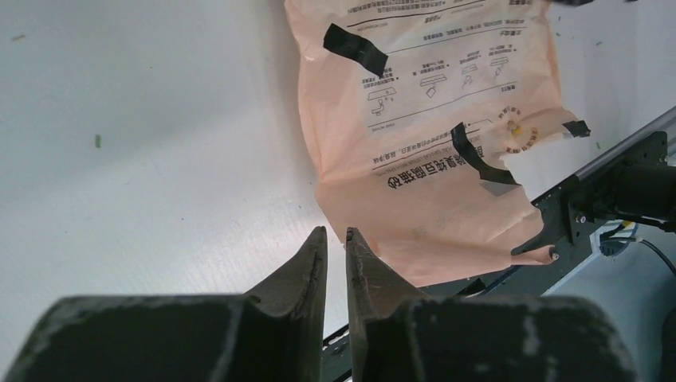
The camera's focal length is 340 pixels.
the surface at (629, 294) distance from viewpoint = 50.8 cm
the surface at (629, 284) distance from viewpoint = 50.2 cm
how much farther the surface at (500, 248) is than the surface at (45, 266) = 5.5 cm
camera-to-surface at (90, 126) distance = 20.4 cm
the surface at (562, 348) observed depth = 3.0 cm
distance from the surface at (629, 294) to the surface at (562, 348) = 64.8 cm
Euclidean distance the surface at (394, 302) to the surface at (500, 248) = 22.4 cm
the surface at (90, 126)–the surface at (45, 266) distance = 9.1 cm
